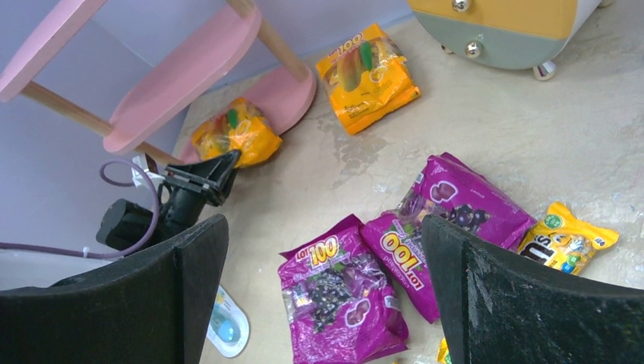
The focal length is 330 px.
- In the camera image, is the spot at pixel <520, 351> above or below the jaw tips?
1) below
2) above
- 1)
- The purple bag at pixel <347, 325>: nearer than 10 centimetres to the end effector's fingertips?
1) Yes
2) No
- 2)
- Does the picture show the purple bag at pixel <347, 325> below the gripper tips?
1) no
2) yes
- 2)
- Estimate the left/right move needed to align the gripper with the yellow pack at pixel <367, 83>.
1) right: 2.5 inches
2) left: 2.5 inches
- 1)
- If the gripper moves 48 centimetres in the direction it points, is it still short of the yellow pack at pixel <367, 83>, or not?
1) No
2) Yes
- 1)
